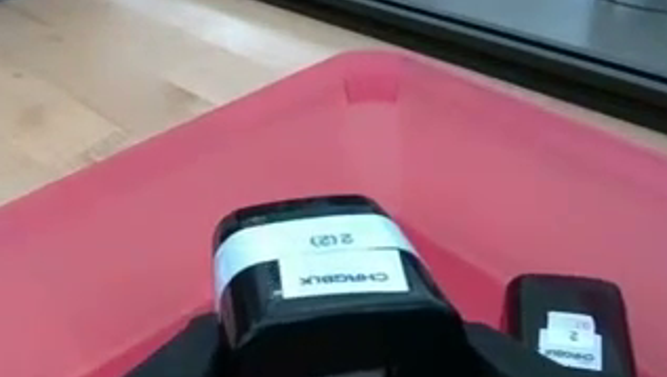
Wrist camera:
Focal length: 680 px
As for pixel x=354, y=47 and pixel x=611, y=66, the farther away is pixel x=354, y=47.
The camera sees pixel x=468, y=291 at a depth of 24cm.
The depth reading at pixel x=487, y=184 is 24cm.
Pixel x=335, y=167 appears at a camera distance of 26cm.
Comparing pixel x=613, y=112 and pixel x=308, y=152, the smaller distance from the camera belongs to pixel x=308, y=152.
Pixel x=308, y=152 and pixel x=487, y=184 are 6cm apart.
